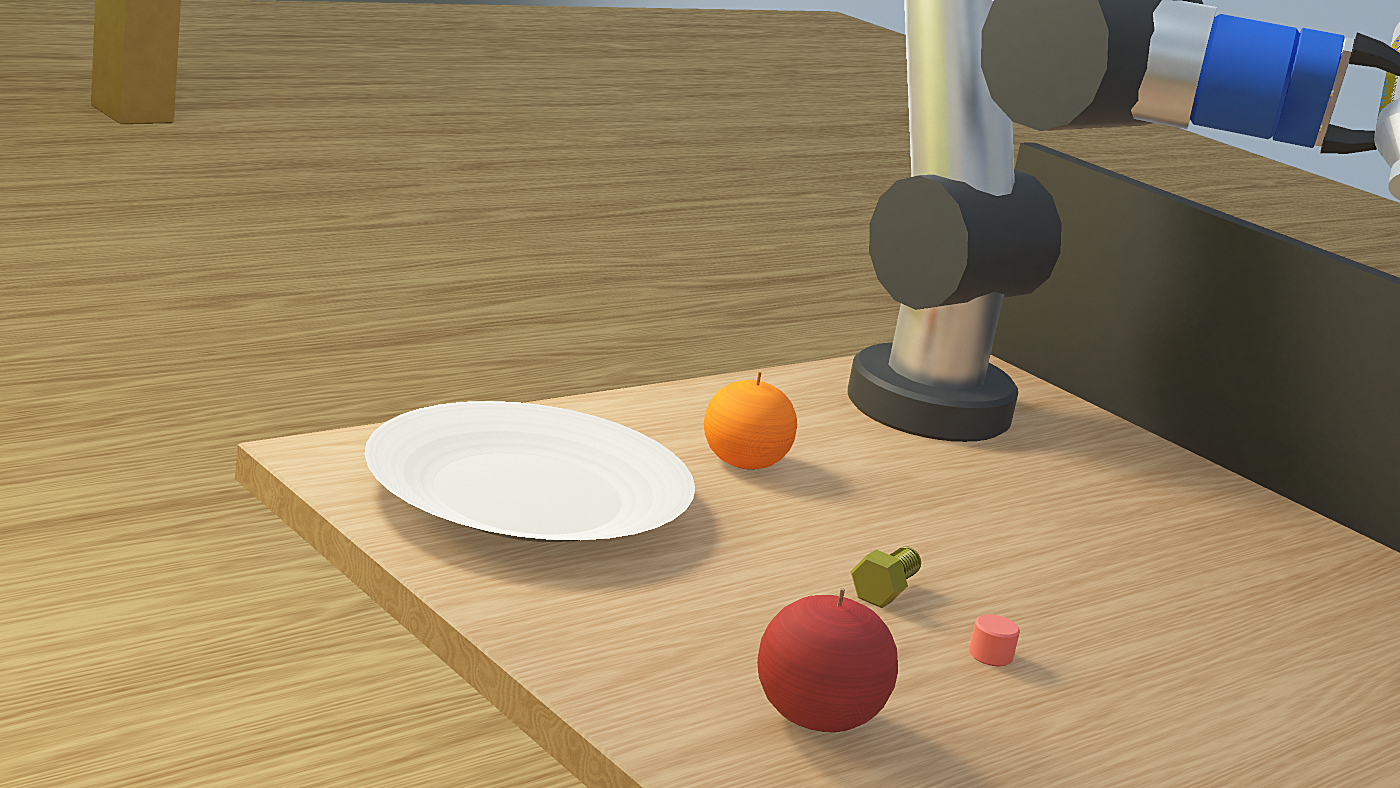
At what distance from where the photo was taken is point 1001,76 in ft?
4.11

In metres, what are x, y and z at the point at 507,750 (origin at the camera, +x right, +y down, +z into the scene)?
(-0.219, 0.405, 2.147)

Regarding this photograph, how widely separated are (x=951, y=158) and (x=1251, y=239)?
0.901 feet

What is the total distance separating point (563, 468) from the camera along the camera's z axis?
4.372 feet

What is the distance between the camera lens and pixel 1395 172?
118.1 cm

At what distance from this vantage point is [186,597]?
2356mm

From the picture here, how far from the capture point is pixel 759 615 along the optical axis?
3.868 feet

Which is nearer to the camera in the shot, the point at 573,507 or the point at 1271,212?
the point at 573,507

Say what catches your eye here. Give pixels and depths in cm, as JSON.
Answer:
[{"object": "plate", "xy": [529, 471], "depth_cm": 131.9}]

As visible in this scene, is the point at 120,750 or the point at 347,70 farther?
the point at 347,70

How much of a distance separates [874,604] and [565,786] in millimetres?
967

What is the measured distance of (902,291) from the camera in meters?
1.50

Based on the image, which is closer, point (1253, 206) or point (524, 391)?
point (524, 391)

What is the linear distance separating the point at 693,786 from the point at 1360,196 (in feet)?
17.13

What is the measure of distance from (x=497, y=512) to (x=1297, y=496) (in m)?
0.69

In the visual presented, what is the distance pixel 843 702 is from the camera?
1024mm

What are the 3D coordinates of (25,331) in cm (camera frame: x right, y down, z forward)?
(-109.9, -10.2, 308.3)

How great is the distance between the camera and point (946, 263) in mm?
1461
